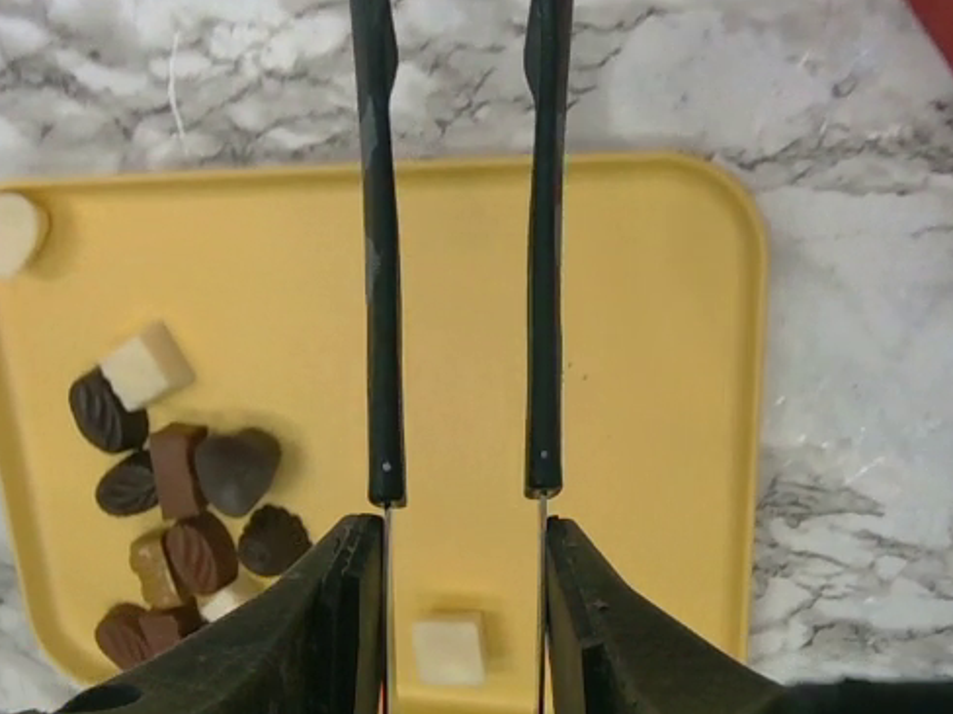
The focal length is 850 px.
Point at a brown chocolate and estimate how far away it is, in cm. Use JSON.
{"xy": [114, 428], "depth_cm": 33.4}
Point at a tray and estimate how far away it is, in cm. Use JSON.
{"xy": [217, 252], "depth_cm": 31.6}
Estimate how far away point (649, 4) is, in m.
0.263
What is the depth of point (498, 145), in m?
0.286
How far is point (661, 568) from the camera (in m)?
0.312
